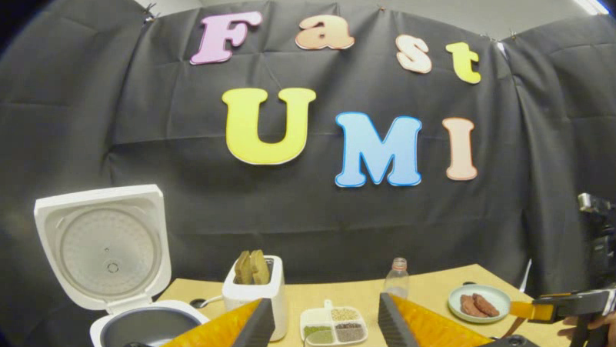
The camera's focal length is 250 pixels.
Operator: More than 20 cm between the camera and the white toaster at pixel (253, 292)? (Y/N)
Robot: Y
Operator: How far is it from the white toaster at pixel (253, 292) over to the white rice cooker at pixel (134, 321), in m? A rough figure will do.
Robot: 0.29 m
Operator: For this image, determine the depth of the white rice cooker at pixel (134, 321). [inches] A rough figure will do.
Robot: 12 in
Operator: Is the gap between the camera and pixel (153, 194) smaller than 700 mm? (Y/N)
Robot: Y
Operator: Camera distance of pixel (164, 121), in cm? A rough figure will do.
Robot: 85 cm
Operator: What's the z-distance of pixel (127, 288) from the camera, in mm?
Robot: 345 mm
